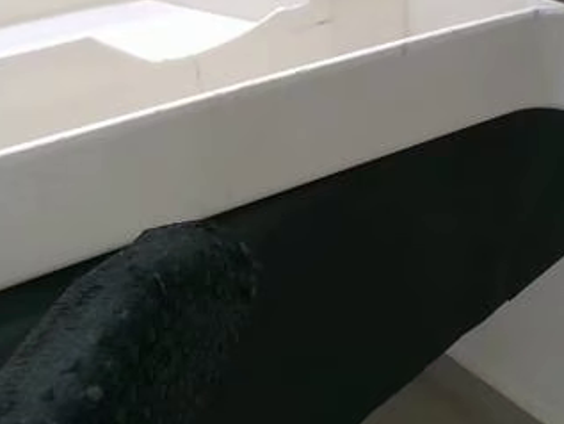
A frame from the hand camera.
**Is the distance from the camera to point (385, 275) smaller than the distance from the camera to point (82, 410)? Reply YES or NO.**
NO

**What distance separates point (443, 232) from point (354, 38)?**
7.2 cm

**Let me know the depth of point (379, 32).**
24.4 cm

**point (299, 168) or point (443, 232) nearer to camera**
Point (299, 168)

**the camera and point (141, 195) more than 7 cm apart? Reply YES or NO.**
YES

